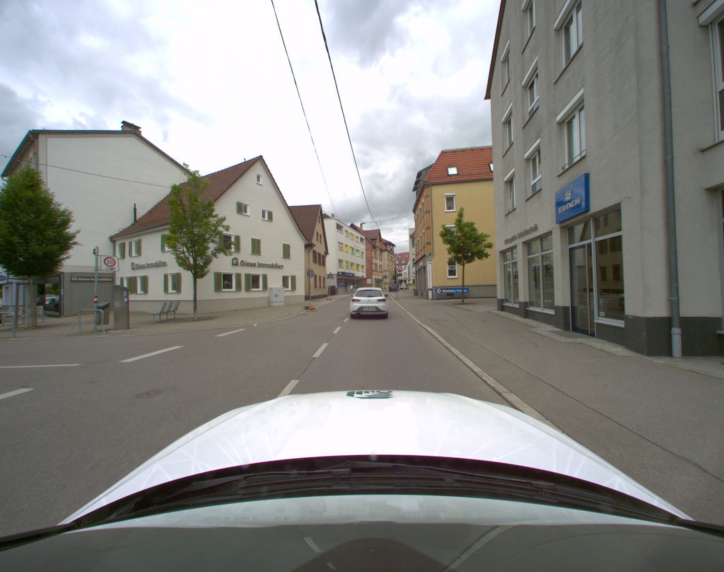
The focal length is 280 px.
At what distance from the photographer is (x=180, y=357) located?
6.36 metres

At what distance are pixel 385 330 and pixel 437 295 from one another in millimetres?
18220

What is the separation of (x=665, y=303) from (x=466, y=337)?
3906 millimetres

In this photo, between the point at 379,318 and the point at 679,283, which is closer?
the point at 679,283

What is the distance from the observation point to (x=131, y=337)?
378 inches

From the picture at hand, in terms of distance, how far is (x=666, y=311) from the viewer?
5.17m

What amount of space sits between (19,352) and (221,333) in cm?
477

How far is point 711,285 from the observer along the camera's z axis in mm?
5037

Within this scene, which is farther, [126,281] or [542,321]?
[126,281]

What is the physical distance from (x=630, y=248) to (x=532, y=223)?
188 inches

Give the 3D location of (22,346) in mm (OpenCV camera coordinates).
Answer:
(-10072, 1777, 8569)

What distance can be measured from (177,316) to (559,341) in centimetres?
1714

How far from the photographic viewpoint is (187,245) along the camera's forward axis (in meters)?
13.9

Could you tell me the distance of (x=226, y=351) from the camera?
6.87m

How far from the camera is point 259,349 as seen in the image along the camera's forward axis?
6.96 m

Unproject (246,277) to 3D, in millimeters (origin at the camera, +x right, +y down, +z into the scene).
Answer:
(-7860, -537, 19313)

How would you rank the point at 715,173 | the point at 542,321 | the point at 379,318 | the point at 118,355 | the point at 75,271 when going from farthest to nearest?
1. the point at 75,271
2. the point at 379,318
3. the point at 542,321
4. the point at 118,355
5. the point at 715,173

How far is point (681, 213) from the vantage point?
5.14 m

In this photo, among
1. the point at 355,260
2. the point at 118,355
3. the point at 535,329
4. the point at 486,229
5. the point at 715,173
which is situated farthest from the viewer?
the point at 355,260

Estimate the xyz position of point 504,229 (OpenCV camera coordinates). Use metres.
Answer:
(6.58, -2.58, 12.85)

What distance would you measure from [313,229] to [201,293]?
1639cm

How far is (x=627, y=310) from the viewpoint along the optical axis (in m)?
5.58

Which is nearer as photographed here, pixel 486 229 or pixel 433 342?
pixel 433 342
